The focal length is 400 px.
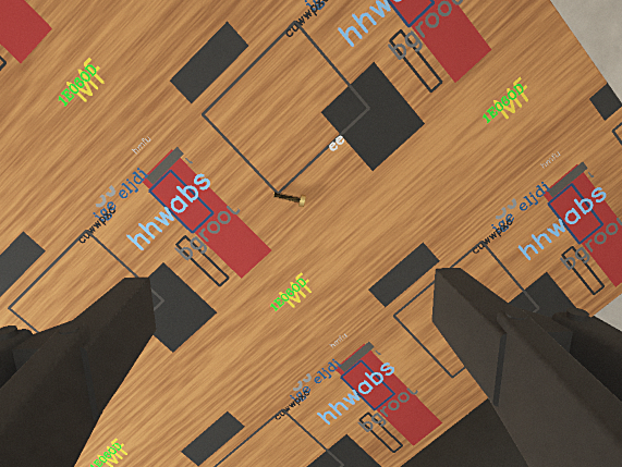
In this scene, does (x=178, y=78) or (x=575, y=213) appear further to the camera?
(x=575, y=213)

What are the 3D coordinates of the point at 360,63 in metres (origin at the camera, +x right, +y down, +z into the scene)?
(0.028, -0.098, 0.228)

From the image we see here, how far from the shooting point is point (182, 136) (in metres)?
0.23

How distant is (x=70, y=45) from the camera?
8.46 inches

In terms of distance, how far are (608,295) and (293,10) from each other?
0.888 feet

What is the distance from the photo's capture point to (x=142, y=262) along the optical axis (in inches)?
9.70

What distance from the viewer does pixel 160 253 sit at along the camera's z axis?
24.6 centimetres

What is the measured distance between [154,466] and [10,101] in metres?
0.25

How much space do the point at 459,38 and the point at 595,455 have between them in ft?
0.73

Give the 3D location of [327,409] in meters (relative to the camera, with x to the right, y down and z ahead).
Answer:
(0.011, 0.122, 0.279)

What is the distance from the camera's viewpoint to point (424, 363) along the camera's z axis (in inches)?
10.86

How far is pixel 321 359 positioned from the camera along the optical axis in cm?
27.0

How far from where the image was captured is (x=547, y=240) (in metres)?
0.26

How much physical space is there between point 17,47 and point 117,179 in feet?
0.28

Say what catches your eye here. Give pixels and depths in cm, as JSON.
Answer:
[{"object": "bolt", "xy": [291, 198], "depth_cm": 23.8}]

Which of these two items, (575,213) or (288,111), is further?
(575,213)

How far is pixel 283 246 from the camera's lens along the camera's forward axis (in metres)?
0.25
